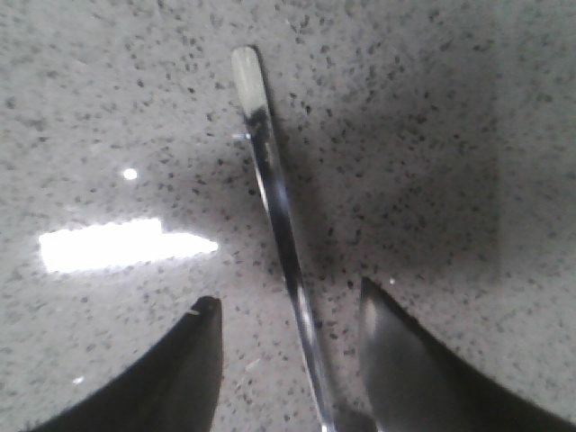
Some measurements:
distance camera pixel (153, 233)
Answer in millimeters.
It's roughly 154 millimeters from the lens.
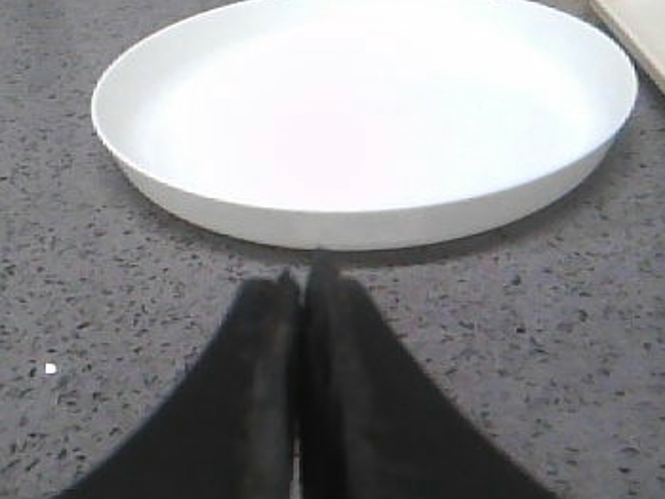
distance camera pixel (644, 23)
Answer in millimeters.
It's roughly 401 millimeters from the lens.
